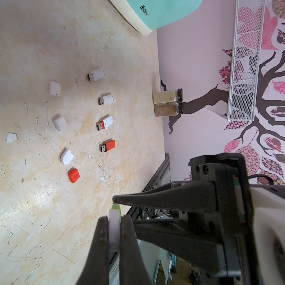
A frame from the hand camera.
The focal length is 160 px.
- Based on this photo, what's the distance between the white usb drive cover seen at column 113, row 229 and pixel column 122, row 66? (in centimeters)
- 41.2 cm.
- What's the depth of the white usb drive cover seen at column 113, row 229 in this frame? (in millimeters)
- 81 mm.
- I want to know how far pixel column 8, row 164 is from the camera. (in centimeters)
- 16.0 cm.
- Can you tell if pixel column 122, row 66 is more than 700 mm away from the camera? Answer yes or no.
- No.
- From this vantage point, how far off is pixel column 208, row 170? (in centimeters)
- 14.7 cm.
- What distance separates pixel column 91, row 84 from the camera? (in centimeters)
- 29.7 cm.
